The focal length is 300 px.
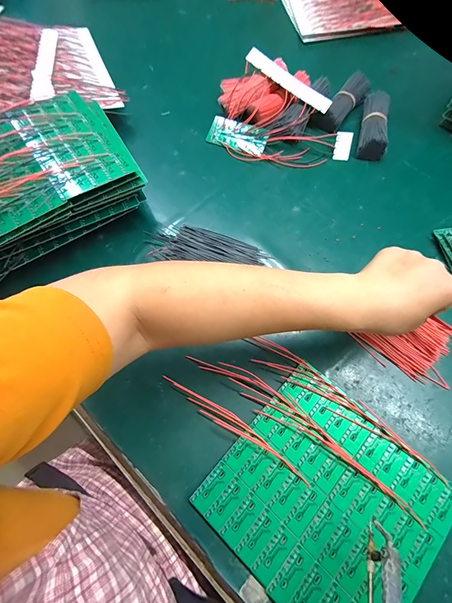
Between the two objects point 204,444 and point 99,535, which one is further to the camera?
point 204,444

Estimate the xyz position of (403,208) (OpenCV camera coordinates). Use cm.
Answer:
(26.2, -13.7, 44.7)

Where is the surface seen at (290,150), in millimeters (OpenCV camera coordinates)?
(106, -246, 496)

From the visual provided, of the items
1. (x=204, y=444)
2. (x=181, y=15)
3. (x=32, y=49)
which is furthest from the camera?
(x=181, y=15)

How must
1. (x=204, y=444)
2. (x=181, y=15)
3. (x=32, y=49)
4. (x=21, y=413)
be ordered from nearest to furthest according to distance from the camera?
(x=21, y=413) < (x=204, y=444) < (x=32, y=49) < (x=181, y=15)

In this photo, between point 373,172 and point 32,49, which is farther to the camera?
point 32,49

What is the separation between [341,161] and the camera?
489 millimetres

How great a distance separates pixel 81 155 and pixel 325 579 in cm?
52.9

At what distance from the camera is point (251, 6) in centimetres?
67.9

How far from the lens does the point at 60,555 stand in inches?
7.46

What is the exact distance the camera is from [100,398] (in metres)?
0.342

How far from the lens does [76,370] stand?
18.4cm

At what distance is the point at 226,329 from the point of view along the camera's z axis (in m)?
0.254

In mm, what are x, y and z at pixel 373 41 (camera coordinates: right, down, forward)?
(291, -515, 600)

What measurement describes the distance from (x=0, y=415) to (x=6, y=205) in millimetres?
294

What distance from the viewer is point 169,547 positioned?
0.330 m

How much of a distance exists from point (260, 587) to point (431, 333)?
0.320 metres

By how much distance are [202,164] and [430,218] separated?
1.163 feet

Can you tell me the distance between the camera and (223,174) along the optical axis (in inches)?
19.22

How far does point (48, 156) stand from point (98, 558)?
0.429 meters

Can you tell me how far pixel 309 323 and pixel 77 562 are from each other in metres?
0.238

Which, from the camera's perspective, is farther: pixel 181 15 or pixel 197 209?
pixel 181 15

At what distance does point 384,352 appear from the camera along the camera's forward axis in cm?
36.0
